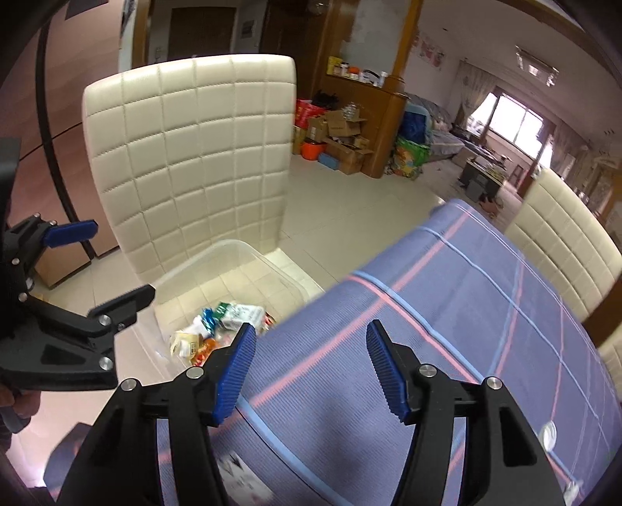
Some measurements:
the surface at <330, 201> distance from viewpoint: 68.3 in
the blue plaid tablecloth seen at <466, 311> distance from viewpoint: 9.2 in
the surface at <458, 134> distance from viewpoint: 156.9 in
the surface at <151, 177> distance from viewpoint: 12.2 in
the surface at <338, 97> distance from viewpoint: 75.3 in
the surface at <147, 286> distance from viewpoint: 5.1 in
